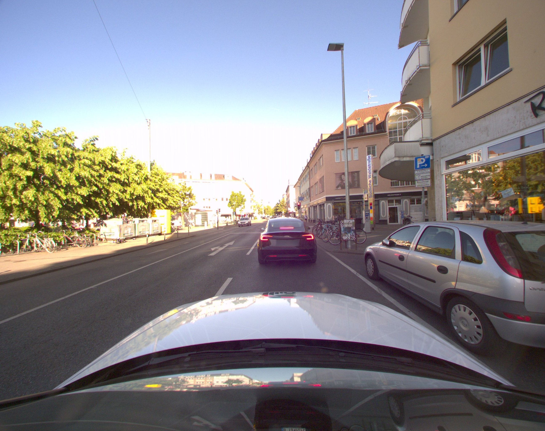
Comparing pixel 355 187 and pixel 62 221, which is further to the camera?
pixel 355 187

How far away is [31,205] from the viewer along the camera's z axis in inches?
398

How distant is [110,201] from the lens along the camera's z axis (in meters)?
14.7

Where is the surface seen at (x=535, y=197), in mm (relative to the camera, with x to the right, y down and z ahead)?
(6863, -449, 5395)

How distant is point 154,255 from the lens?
916cm

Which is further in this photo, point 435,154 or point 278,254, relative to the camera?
point 435,154

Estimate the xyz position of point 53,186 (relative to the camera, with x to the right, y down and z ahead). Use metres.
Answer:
(-12.23, -1.53, 11.20)

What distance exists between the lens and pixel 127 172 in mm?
15964

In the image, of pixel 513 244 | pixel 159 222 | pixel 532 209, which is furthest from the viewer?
pixel 159 222

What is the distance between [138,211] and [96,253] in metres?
8.97

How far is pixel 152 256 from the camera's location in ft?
28.8

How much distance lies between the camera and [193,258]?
7.59 meters

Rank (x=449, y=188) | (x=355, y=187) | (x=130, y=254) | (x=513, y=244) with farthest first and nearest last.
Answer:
(x=355, y=187)
(x=130, y=254)
(x=449, y=188)
(x=513, y=244)

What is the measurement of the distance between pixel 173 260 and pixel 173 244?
629 cm

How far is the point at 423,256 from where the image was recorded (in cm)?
296

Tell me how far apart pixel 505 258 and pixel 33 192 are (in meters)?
15.9

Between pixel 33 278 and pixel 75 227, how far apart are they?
9.63m

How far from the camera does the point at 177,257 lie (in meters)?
8.02

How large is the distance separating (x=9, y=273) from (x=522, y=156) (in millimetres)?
15959

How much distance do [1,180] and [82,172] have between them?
3.07 m

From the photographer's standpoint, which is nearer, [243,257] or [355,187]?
[243,257]

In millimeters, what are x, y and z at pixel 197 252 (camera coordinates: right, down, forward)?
(-3510, 1668, 9112)

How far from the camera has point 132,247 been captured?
39.5 feet
